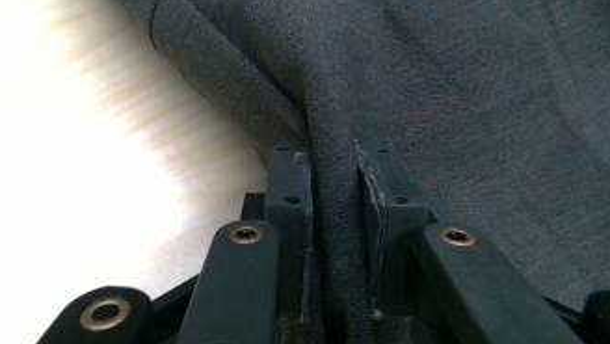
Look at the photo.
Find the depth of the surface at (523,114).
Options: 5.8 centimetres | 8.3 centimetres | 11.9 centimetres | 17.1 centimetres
17.1 centimetres
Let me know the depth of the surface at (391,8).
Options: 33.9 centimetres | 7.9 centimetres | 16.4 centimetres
16.4 centimetres
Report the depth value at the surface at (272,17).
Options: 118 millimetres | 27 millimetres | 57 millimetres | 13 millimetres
118 millimetres
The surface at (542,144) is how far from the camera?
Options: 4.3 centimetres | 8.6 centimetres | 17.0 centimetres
17.0 centimetres
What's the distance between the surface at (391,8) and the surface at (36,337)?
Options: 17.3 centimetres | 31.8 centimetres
17.3 centimetres
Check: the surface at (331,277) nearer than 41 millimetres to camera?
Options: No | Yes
No
